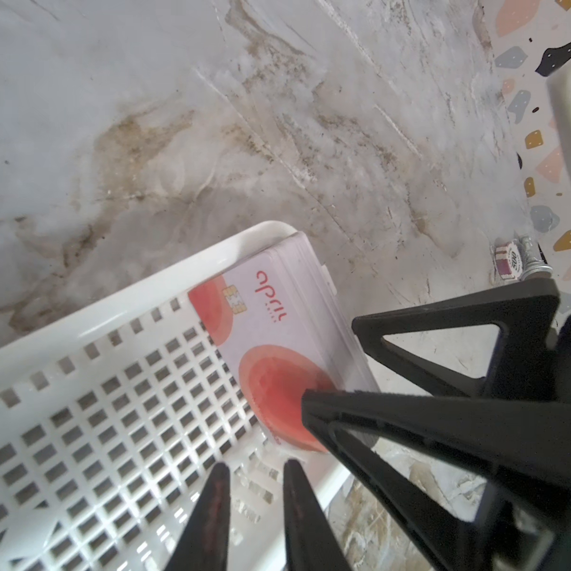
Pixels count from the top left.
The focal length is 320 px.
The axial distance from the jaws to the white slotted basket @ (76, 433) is twenty-seven millimetres.
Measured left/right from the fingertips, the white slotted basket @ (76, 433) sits sixty-seven millimetres to the left.
